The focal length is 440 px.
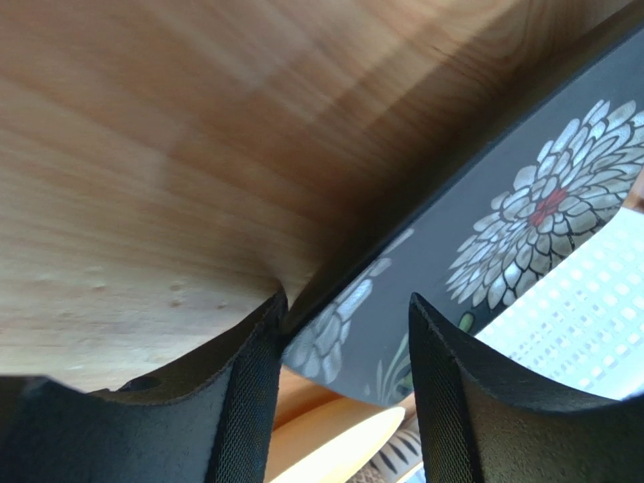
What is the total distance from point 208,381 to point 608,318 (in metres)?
0.286

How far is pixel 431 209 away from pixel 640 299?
228 millimetres

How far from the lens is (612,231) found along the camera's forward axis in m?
0.298

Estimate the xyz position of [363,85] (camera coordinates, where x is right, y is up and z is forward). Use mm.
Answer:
(10, 37, 103)

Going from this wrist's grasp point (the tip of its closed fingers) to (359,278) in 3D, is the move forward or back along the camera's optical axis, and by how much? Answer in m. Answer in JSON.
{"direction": "back", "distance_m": 0.021}

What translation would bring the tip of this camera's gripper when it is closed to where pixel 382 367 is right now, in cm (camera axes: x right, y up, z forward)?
(1.6, -3.1, 2.6)

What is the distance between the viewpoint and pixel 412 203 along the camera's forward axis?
126 millimetres

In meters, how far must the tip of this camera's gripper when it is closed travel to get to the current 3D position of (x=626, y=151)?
0.135

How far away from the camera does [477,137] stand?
0.131m

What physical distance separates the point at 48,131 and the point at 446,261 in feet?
0.399

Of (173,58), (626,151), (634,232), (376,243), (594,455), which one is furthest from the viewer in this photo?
(634,232)

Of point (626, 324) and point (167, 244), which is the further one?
point (626, 324)

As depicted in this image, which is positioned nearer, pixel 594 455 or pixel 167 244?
pixel 594 455

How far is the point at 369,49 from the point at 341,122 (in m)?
0.018

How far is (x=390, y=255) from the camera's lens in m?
0.129

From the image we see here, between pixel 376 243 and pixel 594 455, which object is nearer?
pixel 594 455

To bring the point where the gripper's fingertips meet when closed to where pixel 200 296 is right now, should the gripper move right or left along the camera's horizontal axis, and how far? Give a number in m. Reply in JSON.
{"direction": "left", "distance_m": 0.042}

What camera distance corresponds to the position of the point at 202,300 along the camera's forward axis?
0.410ft

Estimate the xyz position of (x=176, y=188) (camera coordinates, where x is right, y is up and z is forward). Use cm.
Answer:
(-3.0, 1.1, 9.3)

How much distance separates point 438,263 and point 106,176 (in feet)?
0.349

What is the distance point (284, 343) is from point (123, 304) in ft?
0.148

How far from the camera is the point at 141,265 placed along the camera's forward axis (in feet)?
0.334

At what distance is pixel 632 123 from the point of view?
159 mm

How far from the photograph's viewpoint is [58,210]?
8.1 cm

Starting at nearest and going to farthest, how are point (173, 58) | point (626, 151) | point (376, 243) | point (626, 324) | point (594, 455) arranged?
point (594, 455) < point (173, 58) < point (376, 243) < point (626, 151) < point (626, 324)

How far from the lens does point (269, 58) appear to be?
84mm

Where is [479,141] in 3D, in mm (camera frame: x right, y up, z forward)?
(47, 30, 127)
